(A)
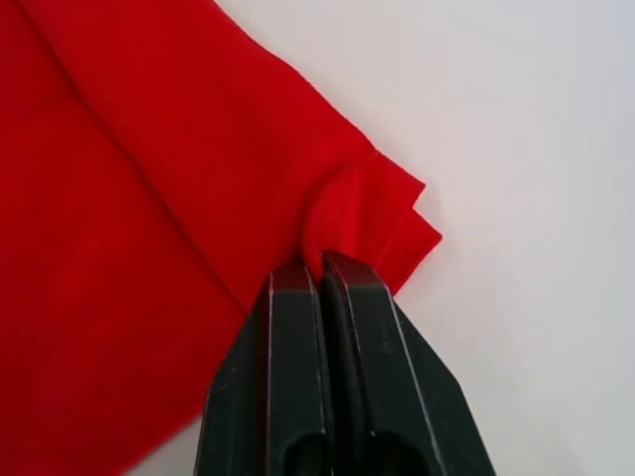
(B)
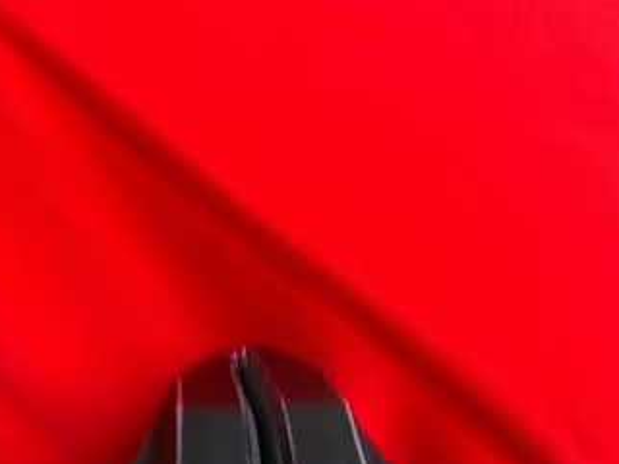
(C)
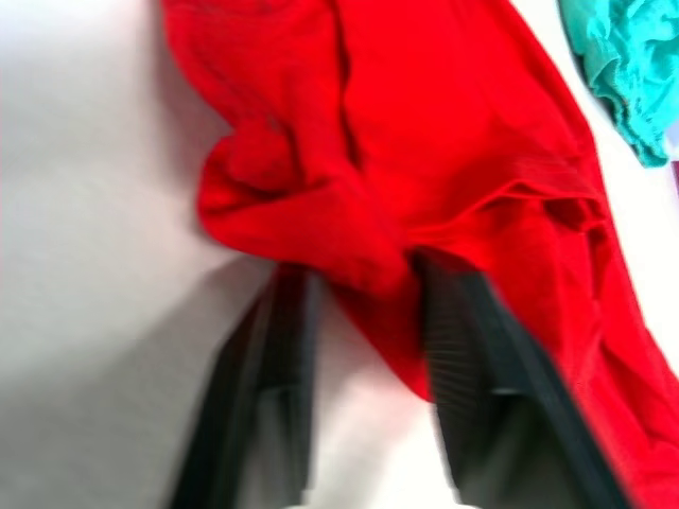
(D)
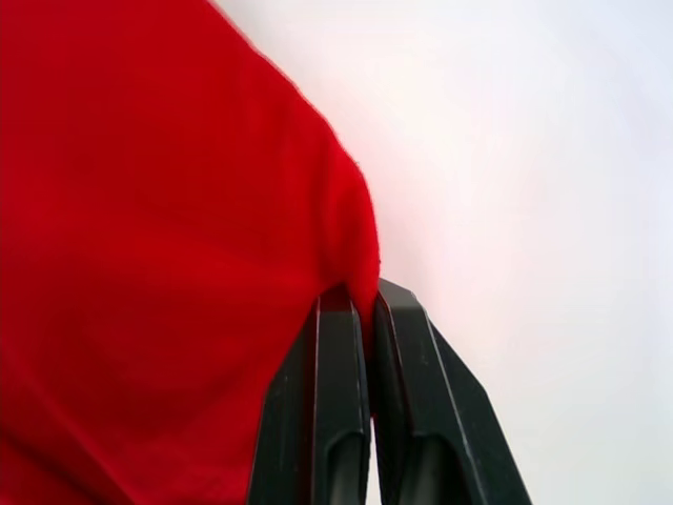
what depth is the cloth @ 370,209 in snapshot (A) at 105 mm
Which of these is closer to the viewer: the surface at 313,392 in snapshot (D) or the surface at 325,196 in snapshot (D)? the surface at 313,392 in snapshot (D)
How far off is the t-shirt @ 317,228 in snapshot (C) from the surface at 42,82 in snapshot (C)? 57 mm
